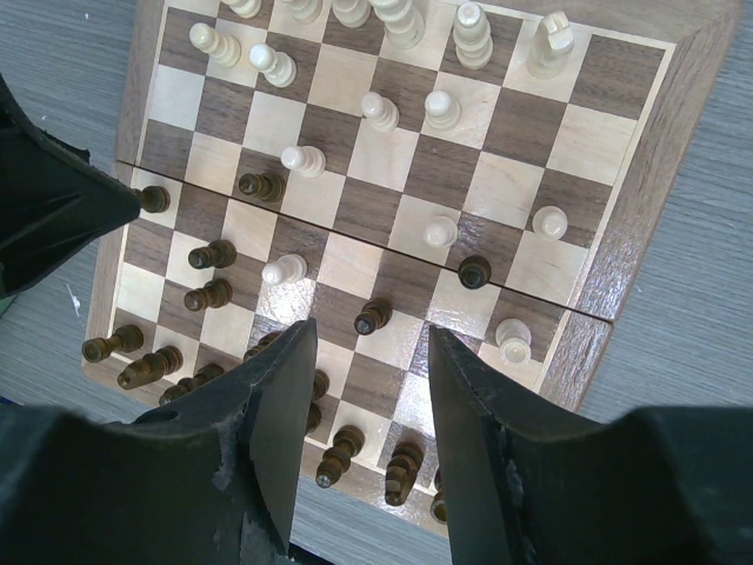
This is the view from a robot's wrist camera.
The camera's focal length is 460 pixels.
Q: If you index the photo as a matrix with rows counted from the top, does the dark brown pawn at column 126, row 340 sit in a later row than the pale pawn at column 224, row 47?
A: Yes.
Q: In a left-right mirrored copy of this photo, which side shows the pale pawn at column 224, row 47, right or left?
A: Right.
